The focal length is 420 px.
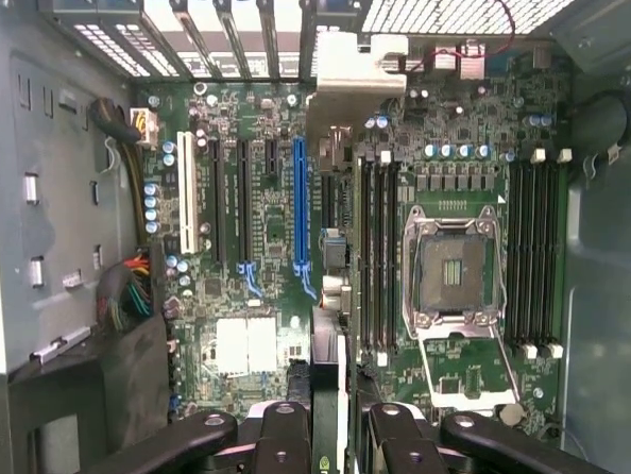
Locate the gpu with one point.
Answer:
[324, 469]

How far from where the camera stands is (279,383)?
32.2 cm

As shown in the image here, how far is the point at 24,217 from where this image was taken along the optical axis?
184 mm

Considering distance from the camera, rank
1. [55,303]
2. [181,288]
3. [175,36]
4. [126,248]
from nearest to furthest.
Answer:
[55,303]
[175,36]
[126,248]
[181,288]

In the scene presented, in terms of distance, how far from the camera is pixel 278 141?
30.9 cm

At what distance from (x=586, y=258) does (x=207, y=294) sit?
0.927 ft

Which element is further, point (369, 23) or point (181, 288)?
point (181, 288)

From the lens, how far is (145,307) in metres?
0.286

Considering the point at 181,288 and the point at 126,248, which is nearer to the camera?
the point at 126,248

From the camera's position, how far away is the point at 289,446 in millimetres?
86

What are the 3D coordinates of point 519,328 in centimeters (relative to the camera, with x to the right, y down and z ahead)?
(15.9, 7.2, 32.4)

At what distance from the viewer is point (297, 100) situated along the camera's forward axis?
30.9cm

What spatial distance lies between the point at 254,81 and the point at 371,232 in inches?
5.52

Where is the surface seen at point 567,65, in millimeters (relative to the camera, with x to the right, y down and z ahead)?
(191, -130, 318)

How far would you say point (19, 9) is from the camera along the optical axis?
0.183m

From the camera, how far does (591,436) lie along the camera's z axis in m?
0.301

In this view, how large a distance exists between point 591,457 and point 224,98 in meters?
0.375

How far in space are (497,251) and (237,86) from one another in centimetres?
23.1
